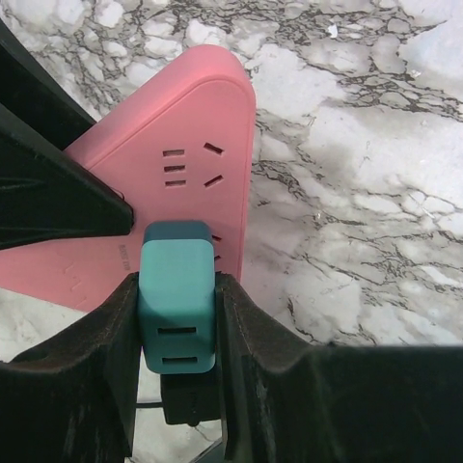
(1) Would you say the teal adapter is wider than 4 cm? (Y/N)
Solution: N.
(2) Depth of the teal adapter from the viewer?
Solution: Roughly 13.0 cm.
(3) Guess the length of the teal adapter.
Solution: Best guess, 5.6 cm.
